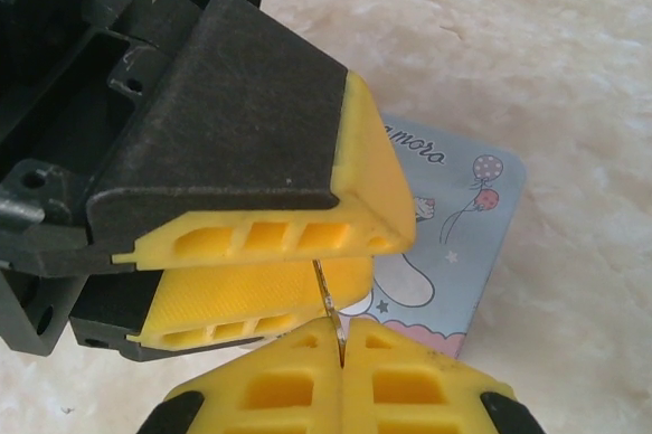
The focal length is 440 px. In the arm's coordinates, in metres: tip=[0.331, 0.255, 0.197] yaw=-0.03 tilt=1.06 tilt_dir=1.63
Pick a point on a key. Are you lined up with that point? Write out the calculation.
Key: at (331, 308)
Going straight down, the gripper lands at: (393, 426)
Offset right in the picture ≈ -0.005 m
Offset up in the picture ≈ 0.014 m
Picture right, in the arm's axes = (cos(yaw), sin(yaw)) = (cos(-0.03), sin(-0.03)) = (1.000, -0.030)
Picture up, in the arm's axes = (-sin(yaw), cos(yaw)) = (0.030, 1.000)
Move = offset right * picture right + offset up * picture up = -0.005 * (1.000, -0.030) + 0.014 * (0.030, 1.000) = (-0.005, 0.014) m
Target = tip + move = (0.331, 0.255) + (-0.005, 0.014) = (0.326, 0.269) m
Length of the move = sqrt((-0.005)^2 + 0.014^2) = 0.015 m
Lined up (within 0.02 m)? 0.015 < 0.02, so yes
